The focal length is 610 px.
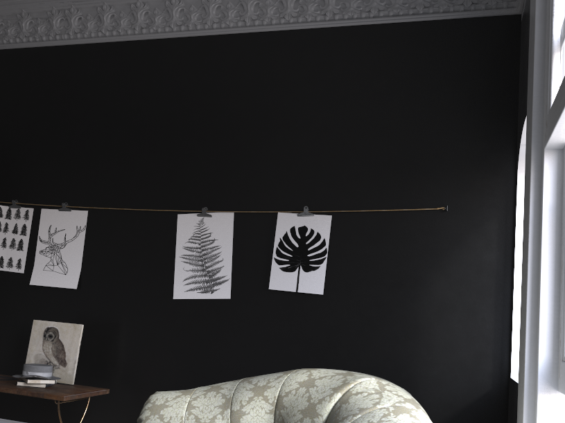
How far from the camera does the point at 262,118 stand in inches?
186

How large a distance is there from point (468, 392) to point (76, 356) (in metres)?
2.75

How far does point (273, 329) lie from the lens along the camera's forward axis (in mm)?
4380

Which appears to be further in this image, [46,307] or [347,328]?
[46,307]

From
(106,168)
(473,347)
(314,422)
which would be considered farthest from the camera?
(106,168)

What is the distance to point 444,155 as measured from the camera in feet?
14.1

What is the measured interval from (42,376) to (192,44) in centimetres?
279

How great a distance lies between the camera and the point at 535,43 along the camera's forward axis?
2.05 metres

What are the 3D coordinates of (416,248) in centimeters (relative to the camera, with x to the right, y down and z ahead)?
(91, 25, 423)

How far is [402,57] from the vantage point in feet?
14.8

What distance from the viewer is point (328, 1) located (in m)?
4.67

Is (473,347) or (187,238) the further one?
(187,238)

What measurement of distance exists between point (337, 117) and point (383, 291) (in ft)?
4.30

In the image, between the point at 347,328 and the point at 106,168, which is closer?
the point at 347,328

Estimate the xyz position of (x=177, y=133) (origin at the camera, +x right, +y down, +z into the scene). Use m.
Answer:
(-0.84, -0.62, 4.88)

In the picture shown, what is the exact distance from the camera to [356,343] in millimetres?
4205

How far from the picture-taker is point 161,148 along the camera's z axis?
4900 mm

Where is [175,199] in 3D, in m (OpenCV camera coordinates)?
(-0.84, -0.09, 4.78)

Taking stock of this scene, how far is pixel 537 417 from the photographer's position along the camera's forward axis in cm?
178

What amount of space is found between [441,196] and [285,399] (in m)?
2.31

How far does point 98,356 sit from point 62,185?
4.80 feet

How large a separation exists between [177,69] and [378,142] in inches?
69.0

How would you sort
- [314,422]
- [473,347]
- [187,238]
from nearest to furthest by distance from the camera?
[314,422] < [473,347] < [187,238]
